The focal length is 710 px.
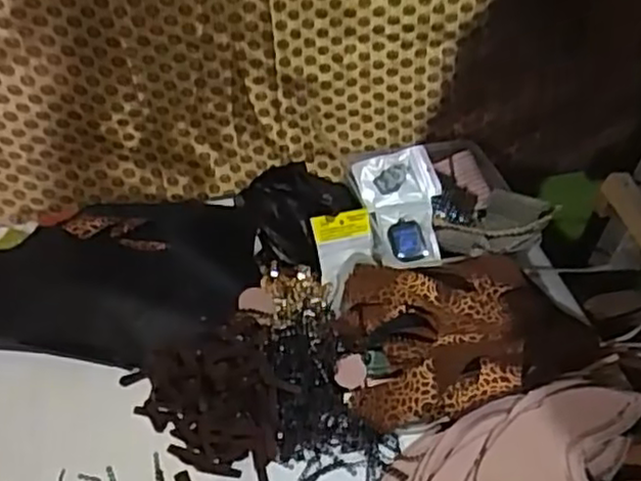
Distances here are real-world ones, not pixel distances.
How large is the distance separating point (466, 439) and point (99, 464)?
0.35 m

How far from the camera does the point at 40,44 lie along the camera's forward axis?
2.686 feet

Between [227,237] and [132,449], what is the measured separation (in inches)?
10.32

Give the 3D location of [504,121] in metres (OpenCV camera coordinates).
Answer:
(0.273, -0.177, 1.049)

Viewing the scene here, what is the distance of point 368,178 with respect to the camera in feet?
2.91

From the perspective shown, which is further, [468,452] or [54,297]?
[54,297]

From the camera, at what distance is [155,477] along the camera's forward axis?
2.203 feet

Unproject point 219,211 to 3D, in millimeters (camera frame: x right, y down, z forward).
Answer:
(-121, -35, 856)

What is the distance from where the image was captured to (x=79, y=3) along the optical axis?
79.6cm

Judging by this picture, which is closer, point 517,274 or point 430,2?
point 517,274

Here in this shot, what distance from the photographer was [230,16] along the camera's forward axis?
839mm

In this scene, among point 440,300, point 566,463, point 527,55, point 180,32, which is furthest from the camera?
point 527,55

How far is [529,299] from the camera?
775 mm

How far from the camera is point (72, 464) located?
66.7cm

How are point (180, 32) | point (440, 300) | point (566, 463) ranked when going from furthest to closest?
point (180, 32)
point (440, 300)
point (566, 463)

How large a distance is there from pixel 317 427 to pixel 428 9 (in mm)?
520

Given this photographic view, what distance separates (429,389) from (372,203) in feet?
0.89

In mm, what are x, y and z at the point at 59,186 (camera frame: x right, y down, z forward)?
(-353, -73, 971)

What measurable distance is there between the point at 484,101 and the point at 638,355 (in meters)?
0.40

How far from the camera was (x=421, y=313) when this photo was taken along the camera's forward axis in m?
0.74

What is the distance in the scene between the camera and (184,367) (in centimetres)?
72.2

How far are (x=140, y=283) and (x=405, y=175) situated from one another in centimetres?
34.9

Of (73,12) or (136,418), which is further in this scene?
(73,12)
